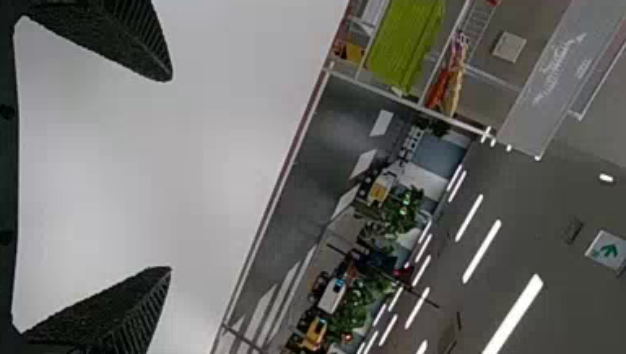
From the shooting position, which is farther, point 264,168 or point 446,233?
point 446,233

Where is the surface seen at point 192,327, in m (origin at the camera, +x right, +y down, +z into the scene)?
(-0.210, 0.262, 0.613)

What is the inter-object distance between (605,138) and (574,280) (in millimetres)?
2033

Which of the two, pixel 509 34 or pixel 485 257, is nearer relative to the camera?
pixel 509 34

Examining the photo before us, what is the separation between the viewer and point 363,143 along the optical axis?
616.8 centimetres

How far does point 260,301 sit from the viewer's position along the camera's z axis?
15.060ft

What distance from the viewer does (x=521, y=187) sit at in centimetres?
567.3

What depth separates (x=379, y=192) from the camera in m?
8.54

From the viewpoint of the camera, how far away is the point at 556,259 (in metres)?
3.61

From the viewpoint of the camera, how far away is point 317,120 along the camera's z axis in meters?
3.50

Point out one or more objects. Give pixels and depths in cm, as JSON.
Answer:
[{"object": "grey banner", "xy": [568, 70], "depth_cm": 137.7}, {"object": "green-and-white arrow sign", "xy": [608, 250], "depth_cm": 257.3}]

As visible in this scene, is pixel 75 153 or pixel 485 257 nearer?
pixel 75 153

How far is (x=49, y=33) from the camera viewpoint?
20.2 centimetres

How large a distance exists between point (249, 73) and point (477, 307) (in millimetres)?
5486

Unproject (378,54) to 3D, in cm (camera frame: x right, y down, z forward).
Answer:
(26.3, -49.7, 141.6)

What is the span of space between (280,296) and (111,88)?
554.3 cm

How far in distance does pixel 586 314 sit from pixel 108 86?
365.8 cm

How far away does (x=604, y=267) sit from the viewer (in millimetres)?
2855
